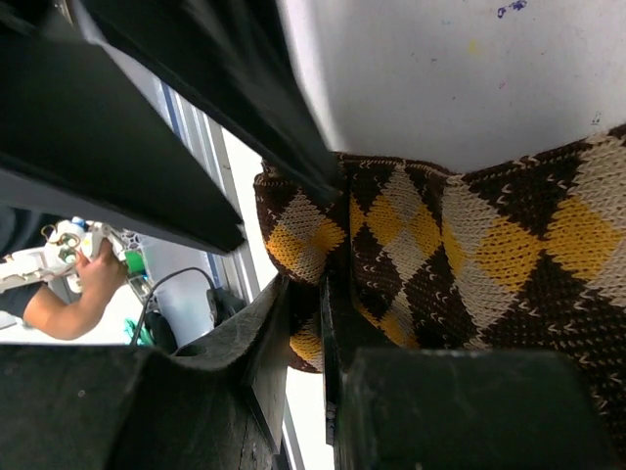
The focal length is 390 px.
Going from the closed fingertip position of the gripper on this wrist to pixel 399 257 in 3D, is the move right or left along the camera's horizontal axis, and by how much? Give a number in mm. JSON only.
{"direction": "right", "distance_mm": 29}

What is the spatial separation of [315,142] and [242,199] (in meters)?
0.156

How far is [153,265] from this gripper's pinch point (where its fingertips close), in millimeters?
573

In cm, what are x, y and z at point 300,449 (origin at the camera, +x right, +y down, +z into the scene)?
(-1.5, 16.0, 28.2)

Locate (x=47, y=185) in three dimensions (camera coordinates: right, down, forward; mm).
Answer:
(-52, -9, 73)

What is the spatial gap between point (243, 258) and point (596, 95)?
0.220 meters

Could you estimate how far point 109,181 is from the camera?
0.083 m

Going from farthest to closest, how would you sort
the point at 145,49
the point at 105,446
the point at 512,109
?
the point at 512,109
the point at 145,49
the point at 105,446

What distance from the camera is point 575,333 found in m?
0.078

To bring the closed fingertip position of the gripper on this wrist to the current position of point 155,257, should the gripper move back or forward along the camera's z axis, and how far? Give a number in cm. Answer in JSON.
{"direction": "forward", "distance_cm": 44.6}

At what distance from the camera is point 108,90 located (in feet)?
0.313

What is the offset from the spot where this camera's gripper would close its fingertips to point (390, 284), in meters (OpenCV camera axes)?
(0.028, -0.002, -0.027)

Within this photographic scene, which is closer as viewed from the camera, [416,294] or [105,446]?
[105,446]

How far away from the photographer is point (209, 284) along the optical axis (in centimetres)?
34.1

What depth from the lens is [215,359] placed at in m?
0.067

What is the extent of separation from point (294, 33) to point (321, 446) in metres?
0.234

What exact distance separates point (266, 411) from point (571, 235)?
0.071 meters

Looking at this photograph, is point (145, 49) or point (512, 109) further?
point (512, 109)

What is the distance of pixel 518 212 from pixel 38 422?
0.262ft

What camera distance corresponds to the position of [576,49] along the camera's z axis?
0.073 metres

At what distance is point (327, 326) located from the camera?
0.093 m

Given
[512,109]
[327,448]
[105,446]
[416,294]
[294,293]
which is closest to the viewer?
[105,446]

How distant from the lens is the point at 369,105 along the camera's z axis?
0.404 feet

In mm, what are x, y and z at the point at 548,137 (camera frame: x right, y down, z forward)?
(49, -20, 81)

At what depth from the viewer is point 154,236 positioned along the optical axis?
3.76 inches

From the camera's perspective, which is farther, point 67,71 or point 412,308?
point 412,308

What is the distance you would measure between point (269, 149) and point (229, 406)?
48mm
